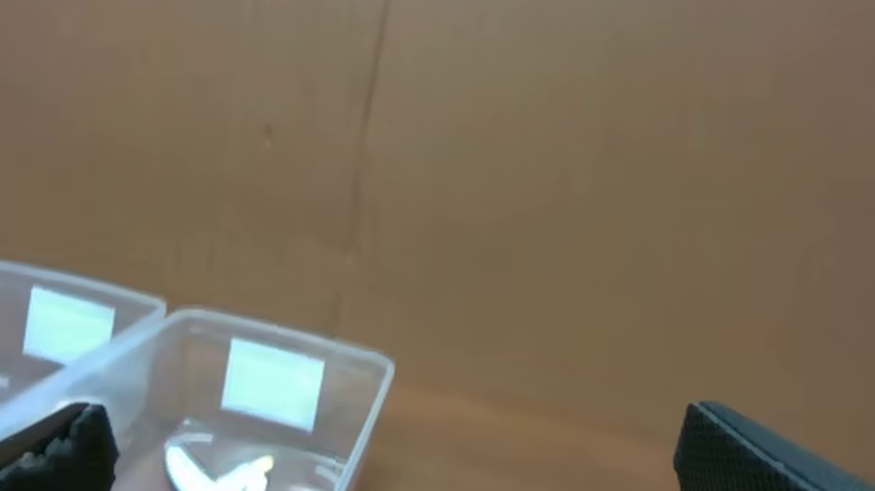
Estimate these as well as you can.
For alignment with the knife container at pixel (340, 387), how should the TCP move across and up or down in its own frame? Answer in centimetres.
left 4.1; down 25.6
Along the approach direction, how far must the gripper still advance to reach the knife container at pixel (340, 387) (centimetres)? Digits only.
30.3
